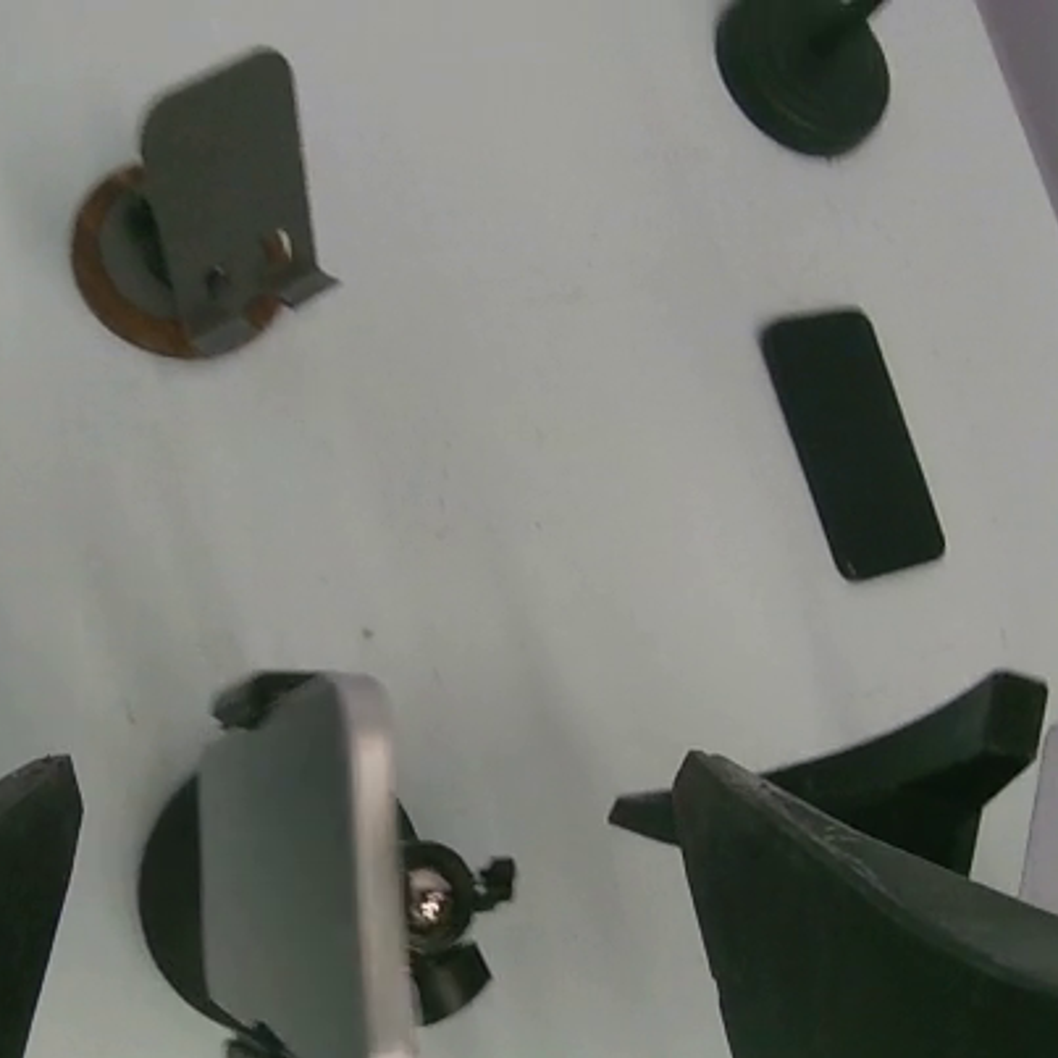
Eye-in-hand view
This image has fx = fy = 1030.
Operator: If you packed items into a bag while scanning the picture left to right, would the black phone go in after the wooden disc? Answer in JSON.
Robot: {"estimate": "yes"}
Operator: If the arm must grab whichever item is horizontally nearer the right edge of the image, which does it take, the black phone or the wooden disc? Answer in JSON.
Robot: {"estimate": "the black phone"}
